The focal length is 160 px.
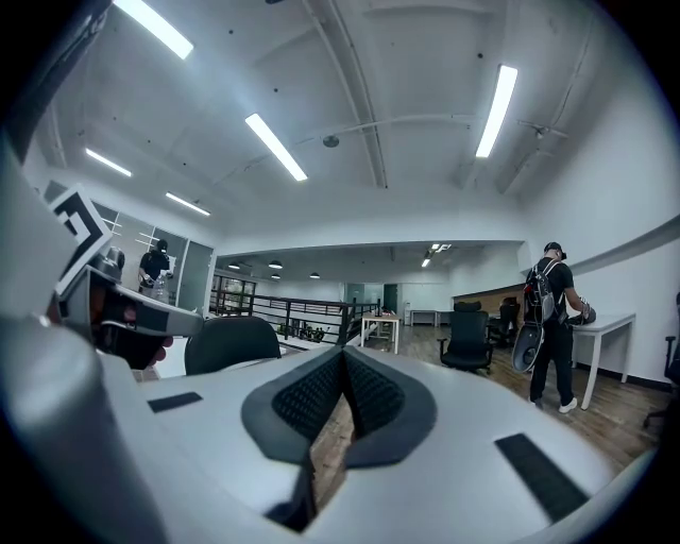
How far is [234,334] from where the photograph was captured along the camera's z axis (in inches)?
22.37

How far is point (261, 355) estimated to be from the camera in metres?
0.642

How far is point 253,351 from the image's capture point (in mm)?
611
